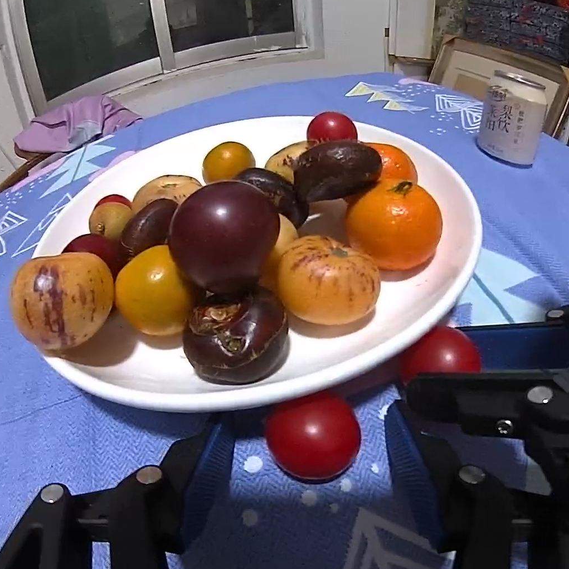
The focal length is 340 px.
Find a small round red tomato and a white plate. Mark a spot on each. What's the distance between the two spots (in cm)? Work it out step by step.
Small round red tomato: at (312, 436), depth: about 9.8 cm
White plate: at (123, 365), depth: about 12.6 cm
Difference across the image: about 7.9 cm
Depth difference = 12.6 - 9.8 = 2.8 cm
Straight-line distance = sqrt(difference across the image^2 + depth difference^2) = sqrt(7.9^2 + 2.8^2) = 8.4 cm
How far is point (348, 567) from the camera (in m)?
0.091
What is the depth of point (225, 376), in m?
0.112
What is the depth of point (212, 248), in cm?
10.2
